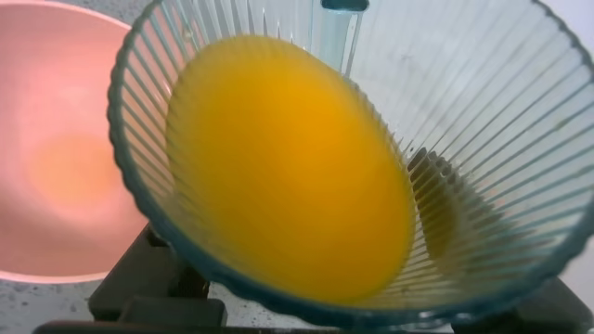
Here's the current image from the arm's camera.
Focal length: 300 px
1. How far into the scene is the point at (x=70, y=192), counting from the camera?
19.2 centimetres
2. Checking: how far is the point at (x=70, y=192) from the point at (x=85, y=257)?
6.1 centimetres
3. Is the point at (x=75, y=194) more than 30 centimetres from where the picture was taken? Reply YES or NO.
NO
4. Which lies at a shorter distance from the camera: the point at (x=85, y=257) or the point at (x=59, y=289)?
The point at (x=85, y=257)
5. Say the depth of the point at (x=32, y=45).
16.7 centimetres
